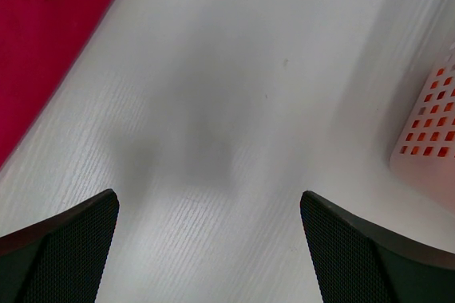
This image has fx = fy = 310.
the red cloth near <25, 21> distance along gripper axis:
0.098m.
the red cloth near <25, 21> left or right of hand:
Left.
